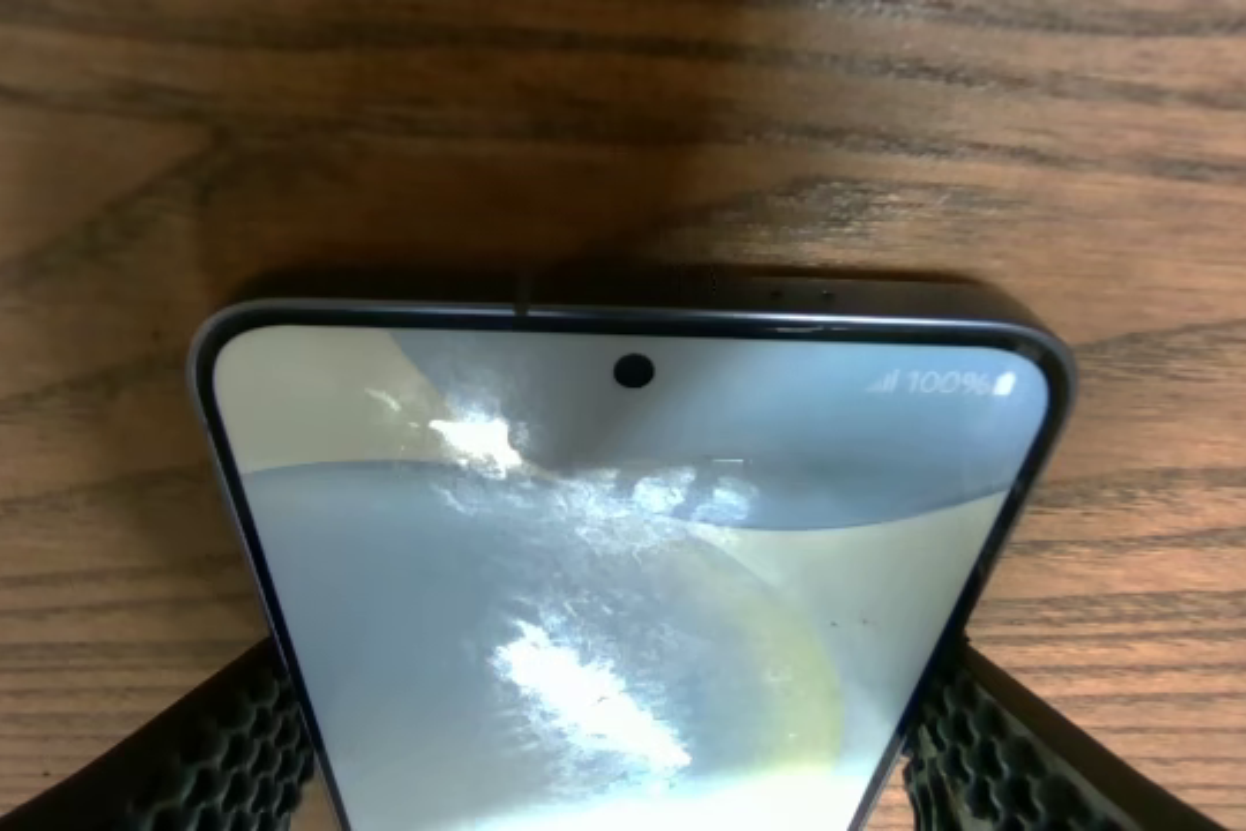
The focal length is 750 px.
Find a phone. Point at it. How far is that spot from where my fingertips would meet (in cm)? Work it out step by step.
Where the fingertips would meet: pixel (582, 682), depth: about 9.5 cm
Phone: pixel (628, 499), depth: about 6.9 cm
Forward = object depth - fingertip depth = 6.9 - 9.5 = -2.6 cm
Right of the fingertips: about 0.5 cm
Down from the fingertips: about -2.6 cm
Distance = sqrt(forward^2 + right^2 + down^2) = sqrt((-2.6)^2 + 0.5^2 + (-2.6)^2) = 3.7 cm
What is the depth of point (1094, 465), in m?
0.078
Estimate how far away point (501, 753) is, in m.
0.093
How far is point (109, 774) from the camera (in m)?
0.063
